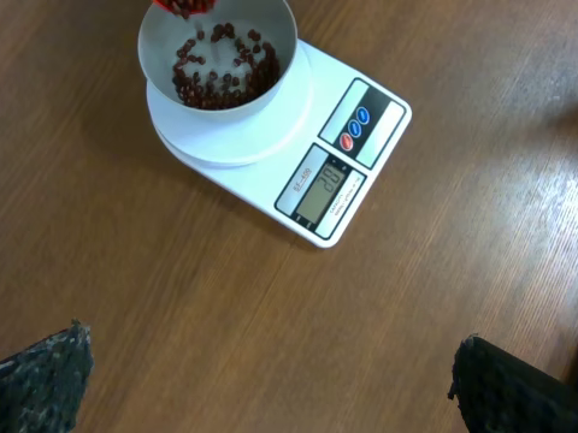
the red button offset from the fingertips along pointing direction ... 268 mm.
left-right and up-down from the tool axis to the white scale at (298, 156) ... Right by 17 mm and down by 30 mm.
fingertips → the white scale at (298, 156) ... 258 mm.
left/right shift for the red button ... Right by 59 mm.
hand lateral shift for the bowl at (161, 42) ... Left by 95 mm.
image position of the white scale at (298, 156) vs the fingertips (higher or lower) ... Higher.
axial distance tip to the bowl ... 276 mm.
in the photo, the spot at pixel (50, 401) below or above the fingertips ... Below.
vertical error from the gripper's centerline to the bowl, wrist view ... Up by 61 mm.
